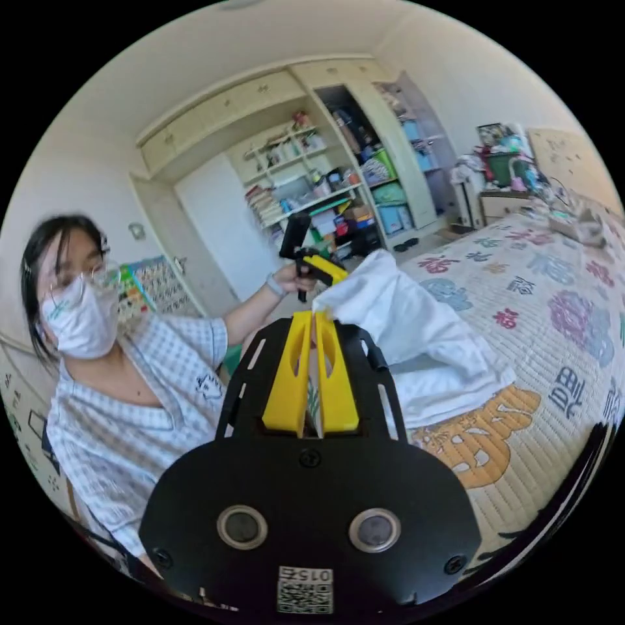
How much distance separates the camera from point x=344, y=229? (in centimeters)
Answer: 244.5 cm
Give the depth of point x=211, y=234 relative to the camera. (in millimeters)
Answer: 2459 mm
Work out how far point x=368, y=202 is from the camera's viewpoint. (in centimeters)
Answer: 198.0 cm
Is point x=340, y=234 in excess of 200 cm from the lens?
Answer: Yes
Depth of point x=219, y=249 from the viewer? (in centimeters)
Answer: 257.0 cm
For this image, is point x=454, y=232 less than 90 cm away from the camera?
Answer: No
